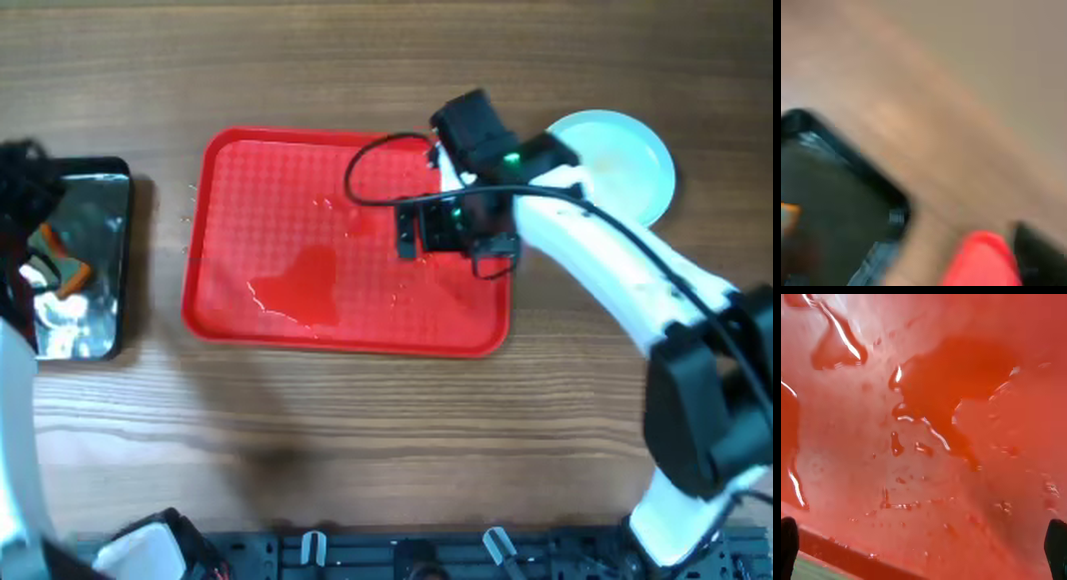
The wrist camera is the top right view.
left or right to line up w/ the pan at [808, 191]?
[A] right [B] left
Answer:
[B]
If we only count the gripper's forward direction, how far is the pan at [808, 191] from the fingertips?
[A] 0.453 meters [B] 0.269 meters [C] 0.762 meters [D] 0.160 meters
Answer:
[D]
